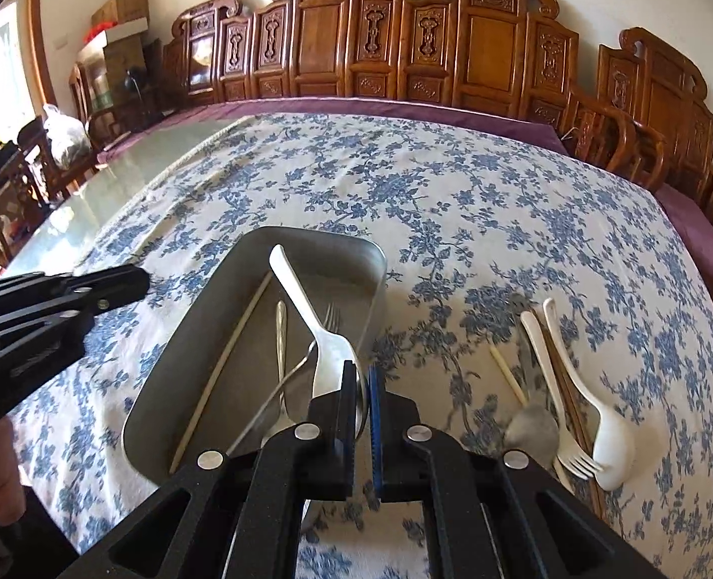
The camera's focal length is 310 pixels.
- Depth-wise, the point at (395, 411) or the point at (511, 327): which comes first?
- The point at (395, 411) is nearer the lens.
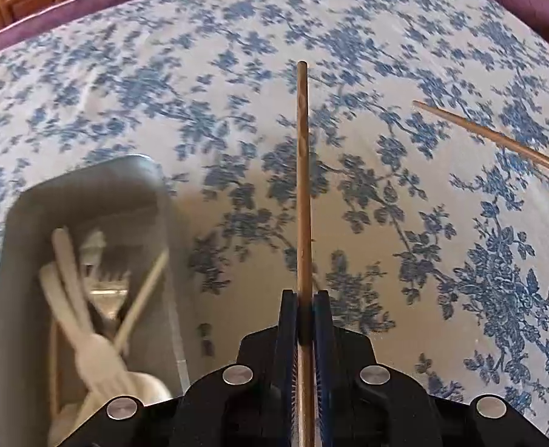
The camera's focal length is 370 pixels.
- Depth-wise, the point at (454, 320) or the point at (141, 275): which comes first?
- The point at (454, 320) is nearer the lens.
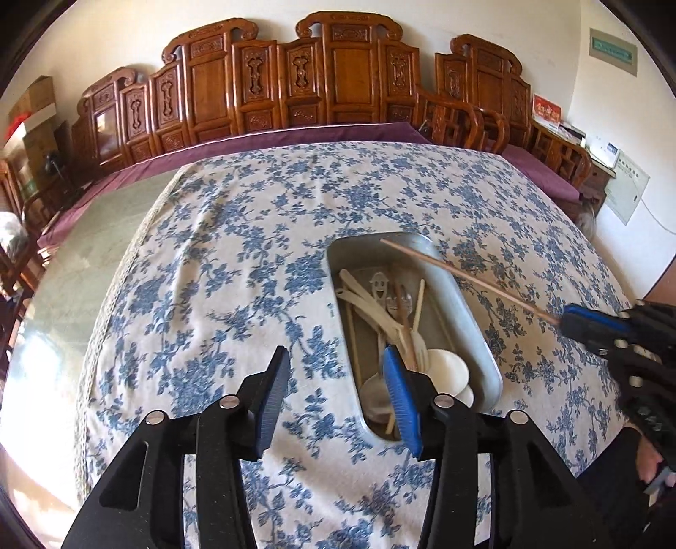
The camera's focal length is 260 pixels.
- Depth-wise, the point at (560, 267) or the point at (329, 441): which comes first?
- The point at (329, 441) is nearer the lens.
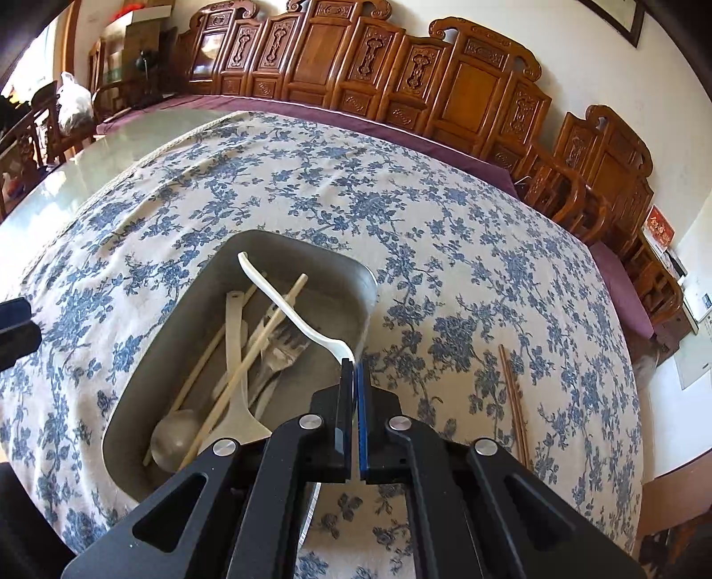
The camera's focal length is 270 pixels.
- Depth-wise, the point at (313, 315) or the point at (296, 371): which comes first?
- The point at (296, 371) is nearer the lens.
